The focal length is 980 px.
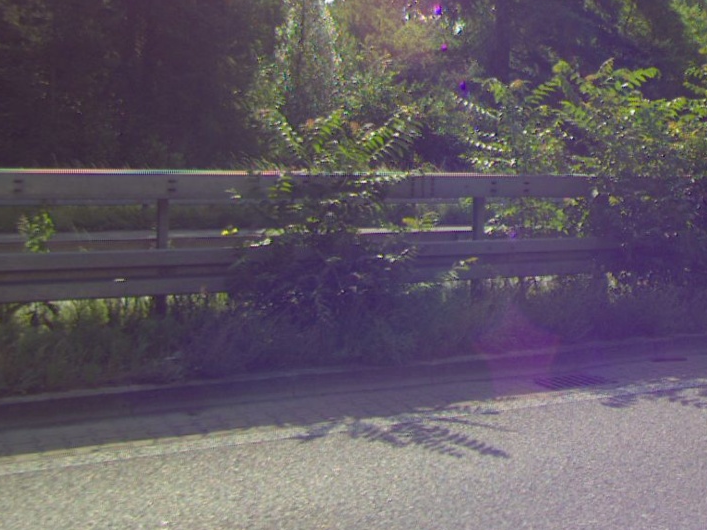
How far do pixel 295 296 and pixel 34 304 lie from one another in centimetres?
180

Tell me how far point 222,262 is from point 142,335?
73 centimetres

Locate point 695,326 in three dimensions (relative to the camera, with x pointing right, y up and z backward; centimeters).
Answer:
(288, -51, -808)

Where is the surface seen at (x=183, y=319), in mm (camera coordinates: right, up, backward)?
(-1163, -350, -7216)

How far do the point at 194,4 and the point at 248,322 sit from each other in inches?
1079

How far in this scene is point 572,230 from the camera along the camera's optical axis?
8.46m

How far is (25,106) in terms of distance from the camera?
30.4 metres

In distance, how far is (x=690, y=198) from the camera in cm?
851

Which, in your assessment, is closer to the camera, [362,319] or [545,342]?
[362,319]

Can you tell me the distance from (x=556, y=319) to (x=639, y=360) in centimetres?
71

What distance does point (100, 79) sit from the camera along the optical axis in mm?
31533

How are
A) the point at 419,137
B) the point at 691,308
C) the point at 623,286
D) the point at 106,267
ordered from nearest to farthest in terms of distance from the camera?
the point at 106,267, the point at 691,308, the point at 623,286, the point at 419,137

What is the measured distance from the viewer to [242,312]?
6833 mm

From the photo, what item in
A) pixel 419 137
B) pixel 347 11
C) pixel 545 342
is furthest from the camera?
pixel 347 11

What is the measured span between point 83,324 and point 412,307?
2230 mm

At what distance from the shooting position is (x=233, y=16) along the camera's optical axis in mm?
32236

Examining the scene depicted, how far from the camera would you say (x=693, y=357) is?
7.33 m

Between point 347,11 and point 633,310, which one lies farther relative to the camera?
point 347,11

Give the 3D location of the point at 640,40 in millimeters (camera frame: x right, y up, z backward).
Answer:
(11342, 8490, -37354)

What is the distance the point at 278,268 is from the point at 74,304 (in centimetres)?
143

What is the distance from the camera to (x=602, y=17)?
38.5m

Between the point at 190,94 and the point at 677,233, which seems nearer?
the point at 677,233

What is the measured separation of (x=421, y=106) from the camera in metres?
44.0
